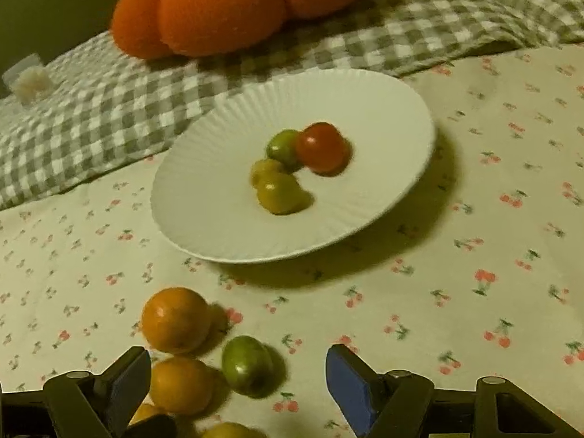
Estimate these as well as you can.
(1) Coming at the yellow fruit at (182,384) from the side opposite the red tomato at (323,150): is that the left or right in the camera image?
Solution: Left
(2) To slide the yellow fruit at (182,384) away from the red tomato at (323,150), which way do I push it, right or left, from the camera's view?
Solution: Left
